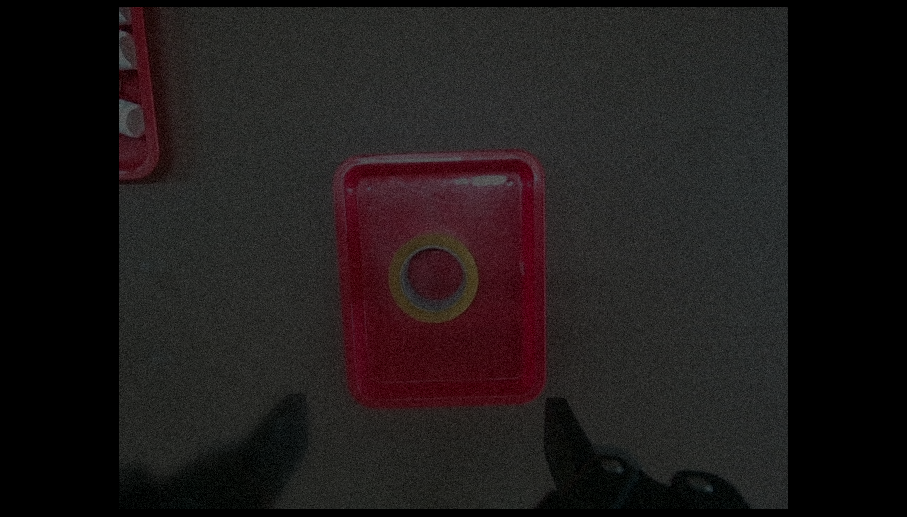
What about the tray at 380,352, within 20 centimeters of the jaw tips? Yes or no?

no

